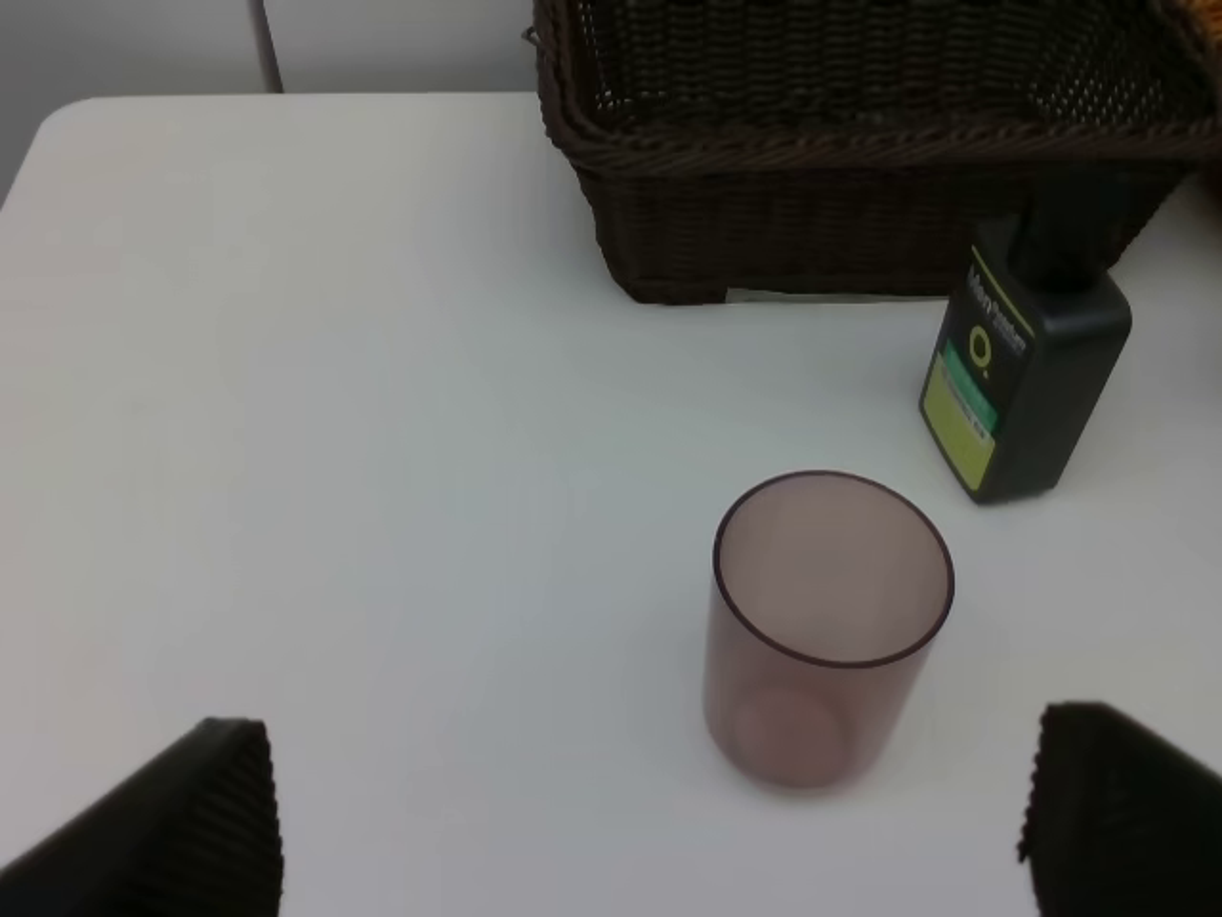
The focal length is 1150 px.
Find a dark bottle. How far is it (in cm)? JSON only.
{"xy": [1037, 325], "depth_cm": 39.1}
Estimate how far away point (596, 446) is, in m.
0.479
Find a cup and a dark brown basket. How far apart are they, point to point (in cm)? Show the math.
Cup: pixel (833, 574), depth: about 37.9 cm
Dark brown basket: pixel (757, 144), depth: about 45.1 cm
Difference across the image: about 16.1 cm
Depth difference = 45.1 - 37.9 = 7.2 cm
Straight-line distance = sqrt(difference across the image^2 + depth difference^2) = sqrt(16.1^2 + 7.2^2) = 17.6 cm
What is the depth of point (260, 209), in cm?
57.5
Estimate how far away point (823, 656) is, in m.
0.404
